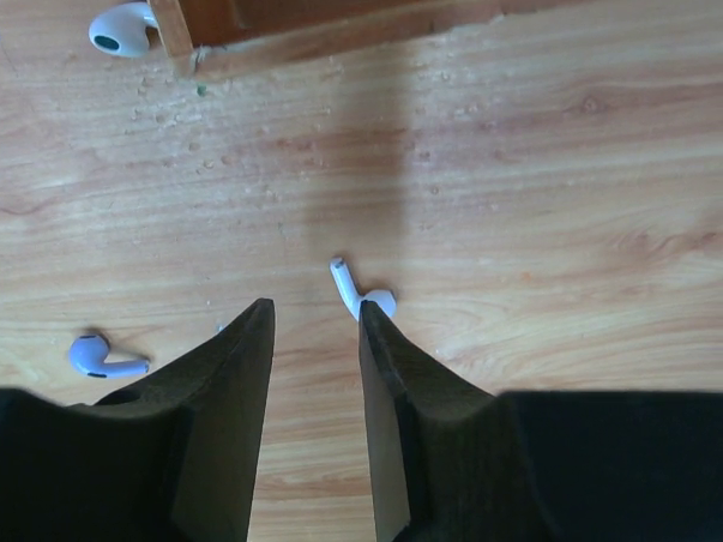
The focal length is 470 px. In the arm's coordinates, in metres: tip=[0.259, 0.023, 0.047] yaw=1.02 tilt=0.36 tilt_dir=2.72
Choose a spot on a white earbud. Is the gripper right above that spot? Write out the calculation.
White earbud: at (116, 31)
Going straight down, the gripper lands at: (323, 257)
Error right in the image ~ -0.056 m
Error up in the image ~ 0.080 m
Image right, in the arm's axes = (cos(yaw), sin(yaw)) = (cos(1.02), sin(1.02)) = (0.523, 0.852)
Image up, in the arm's axes = (-sin(yaw), cos(yaw)) = (-0.852, 0.523)
Move = error right * image right + error up * image up = -0.056 * (0.523, 0.852) + 0.080 * (-0.852, 0.523) = (-0.097, -0.006) m
New position = tip + move = (0.259, 0.023) + (-0.097, -0.006) = (0.162, 0.017) m
Length of the move = sqrt((-0.097)**2 + (-0.006)**2) = 0.097 m
Lined up (within 0.02 m)? 0.097 >= 0.02, so no
